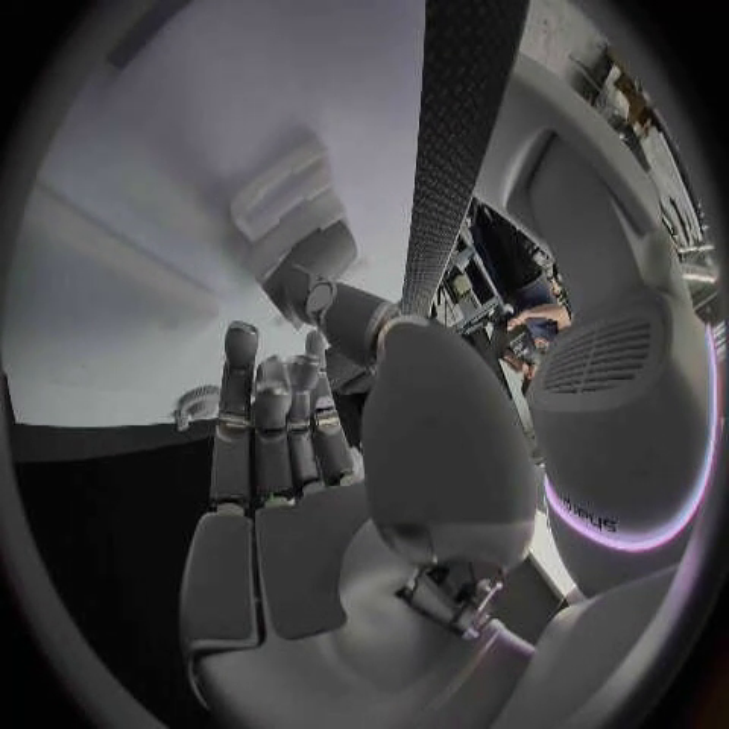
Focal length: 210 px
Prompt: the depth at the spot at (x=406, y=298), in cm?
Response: 36.5 centimetres

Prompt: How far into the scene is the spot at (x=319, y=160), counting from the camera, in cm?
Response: 8.8 centimetres

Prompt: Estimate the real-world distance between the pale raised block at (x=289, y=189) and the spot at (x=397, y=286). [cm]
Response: 21.8 centimetres

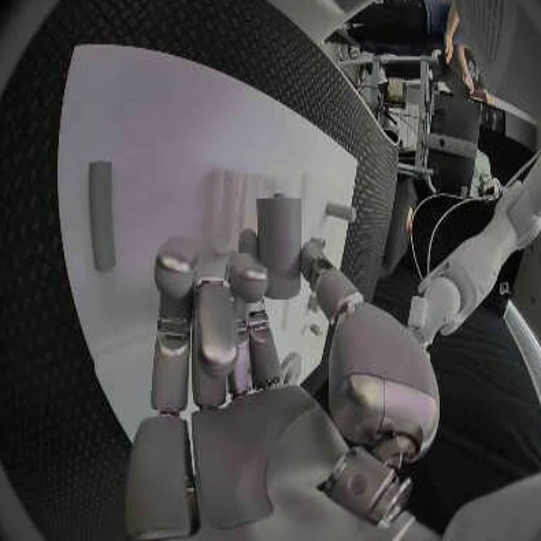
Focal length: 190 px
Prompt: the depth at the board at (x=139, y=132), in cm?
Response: 9.2 centimetres

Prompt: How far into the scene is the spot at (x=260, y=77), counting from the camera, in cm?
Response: 13.9 centimetres

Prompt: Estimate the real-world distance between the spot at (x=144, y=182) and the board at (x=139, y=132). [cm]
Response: 2.9 centimetres

